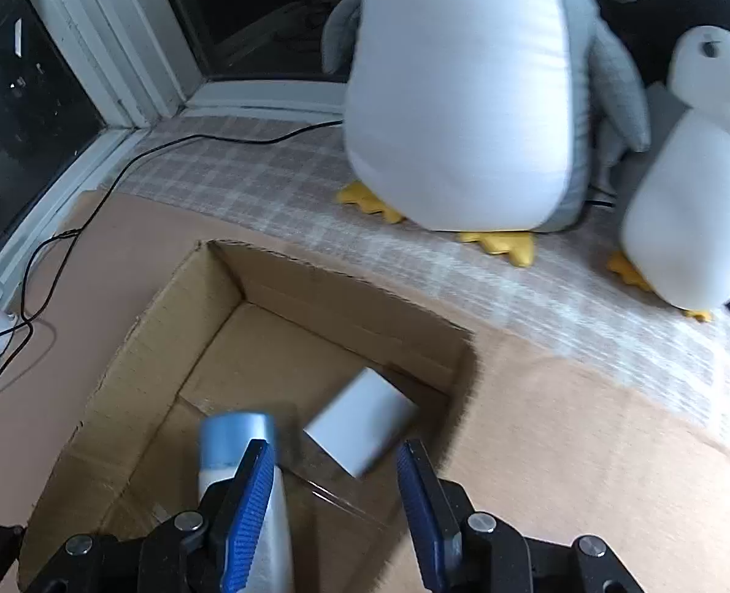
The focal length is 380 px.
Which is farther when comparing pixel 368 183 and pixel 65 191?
pixel 65 191

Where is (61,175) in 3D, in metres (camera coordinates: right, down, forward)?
(-0.398, -0.185, 0.371)

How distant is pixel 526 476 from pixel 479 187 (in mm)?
165

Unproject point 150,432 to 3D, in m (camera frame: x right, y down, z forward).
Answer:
(-0.137, 0.083, 0.203)

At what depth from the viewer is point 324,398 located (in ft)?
0.682

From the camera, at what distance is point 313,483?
182 millimetres

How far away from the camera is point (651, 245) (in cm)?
19.9

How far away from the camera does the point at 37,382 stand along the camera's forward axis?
0.790 feet

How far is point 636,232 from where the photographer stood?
0.208 m

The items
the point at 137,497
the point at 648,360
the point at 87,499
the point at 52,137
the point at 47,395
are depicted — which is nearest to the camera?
the point at 87,499

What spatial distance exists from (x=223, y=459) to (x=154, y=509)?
77 mm

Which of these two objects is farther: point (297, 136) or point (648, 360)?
point (297, 136)

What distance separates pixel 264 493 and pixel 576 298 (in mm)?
234

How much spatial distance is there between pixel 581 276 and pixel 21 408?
48.6 centimetres

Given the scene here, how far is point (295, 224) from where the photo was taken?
29.2 cm

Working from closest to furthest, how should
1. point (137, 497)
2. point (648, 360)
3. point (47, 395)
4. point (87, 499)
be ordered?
point (87, 499)
point (137, 497)
point (648, 360)
point (47, 395)

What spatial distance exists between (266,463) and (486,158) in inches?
7.31

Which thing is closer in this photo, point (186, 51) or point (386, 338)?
point (386, 338)

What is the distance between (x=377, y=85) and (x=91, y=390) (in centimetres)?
29.6

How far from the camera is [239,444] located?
0.171m

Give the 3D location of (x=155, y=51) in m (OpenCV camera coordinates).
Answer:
(-0.250, -0.326, 0.352)

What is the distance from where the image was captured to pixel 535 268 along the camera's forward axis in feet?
0.821

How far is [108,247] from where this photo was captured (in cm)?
31.1
